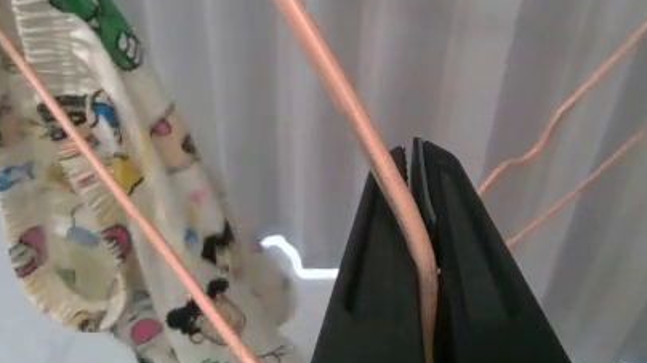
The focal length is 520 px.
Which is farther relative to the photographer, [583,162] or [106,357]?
[106,357]

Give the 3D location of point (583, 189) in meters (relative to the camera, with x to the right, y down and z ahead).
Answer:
(0.521, 0.016, 1.003)

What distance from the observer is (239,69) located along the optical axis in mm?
1246

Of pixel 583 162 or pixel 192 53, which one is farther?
pixel 192 53

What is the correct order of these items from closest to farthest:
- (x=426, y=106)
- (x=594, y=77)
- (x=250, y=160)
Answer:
(x=594, y=77) < (x=426, y=106) < (x=250, y=160)

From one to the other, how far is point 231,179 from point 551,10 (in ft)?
3.15

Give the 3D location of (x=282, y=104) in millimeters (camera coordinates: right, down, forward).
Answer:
(-96, -186, 1267)

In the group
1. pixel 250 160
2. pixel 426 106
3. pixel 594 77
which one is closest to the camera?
pixel 594 77

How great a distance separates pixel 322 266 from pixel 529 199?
69.4 centimetres

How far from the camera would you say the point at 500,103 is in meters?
0.98

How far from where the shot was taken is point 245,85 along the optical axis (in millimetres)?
1272

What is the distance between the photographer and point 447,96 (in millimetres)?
1040

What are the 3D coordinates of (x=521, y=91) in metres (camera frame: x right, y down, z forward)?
(0.373, -0.169, 0.951)

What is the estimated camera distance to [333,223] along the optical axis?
1.44 meters

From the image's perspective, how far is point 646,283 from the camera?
1062 mm

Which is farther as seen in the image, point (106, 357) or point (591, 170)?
point (106, 357)

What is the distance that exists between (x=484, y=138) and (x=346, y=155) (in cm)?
34.4

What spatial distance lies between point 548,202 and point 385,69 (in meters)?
0.45

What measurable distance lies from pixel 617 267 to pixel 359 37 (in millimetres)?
740

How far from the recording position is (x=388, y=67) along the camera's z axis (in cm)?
105.8

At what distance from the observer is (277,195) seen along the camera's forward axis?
148.1cm

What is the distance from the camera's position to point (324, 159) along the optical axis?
129.7 cm

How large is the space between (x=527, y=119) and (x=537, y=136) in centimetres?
4.3
